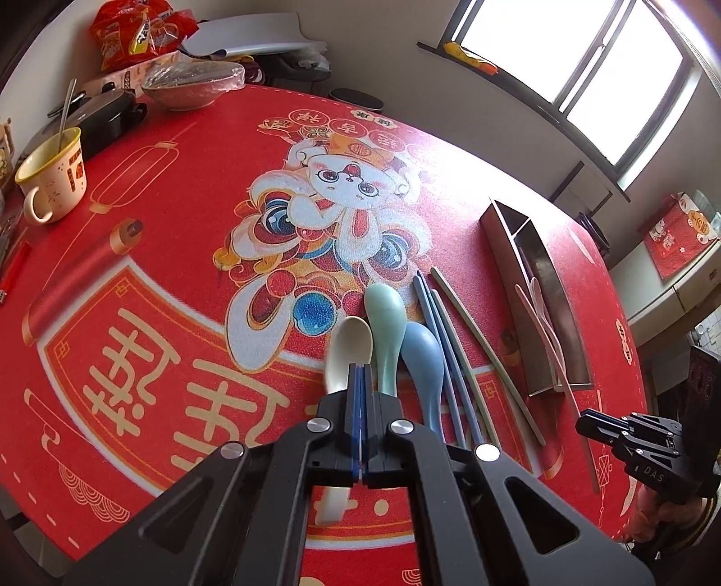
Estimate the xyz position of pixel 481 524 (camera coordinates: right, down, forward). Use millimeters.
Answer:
(31, 56, 47)

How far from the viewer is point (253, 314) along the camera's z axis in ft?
0.659

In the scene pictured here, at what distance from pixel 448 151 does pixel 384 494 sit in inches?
23.25

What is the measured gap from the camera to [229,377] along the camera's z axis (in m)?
0.171

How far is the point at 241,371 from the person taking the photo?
0.579 ft

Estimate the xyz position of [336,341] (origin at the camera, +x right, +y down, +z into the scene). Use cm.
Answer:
(-1.6, 3.1, 20.2)

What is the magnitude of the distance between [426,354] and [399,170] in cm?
29.5

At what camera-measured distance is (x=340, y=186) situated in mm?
315

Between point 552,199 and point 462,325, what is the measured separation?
60.83 inches

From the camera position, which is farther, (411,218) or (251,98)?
(251,98)

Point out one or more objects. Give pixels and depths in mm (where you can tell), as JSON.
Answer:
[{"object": "mug", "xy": [53, 181]}, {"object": "green spoon", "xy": [383, 316], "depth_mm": 216}]

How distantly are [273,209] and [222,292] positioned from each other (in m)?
0.107

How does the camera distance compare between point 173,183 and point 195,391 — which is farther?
point 173,183

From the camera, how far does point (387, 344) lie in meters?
0.208

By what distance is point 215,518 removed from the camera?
0.129ft

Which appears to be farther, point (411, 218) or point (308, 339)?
point (411, 218)

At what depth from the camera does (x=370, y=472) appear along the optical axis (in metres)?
0.065

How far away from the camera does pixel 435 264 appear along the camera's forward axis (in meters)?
0.292
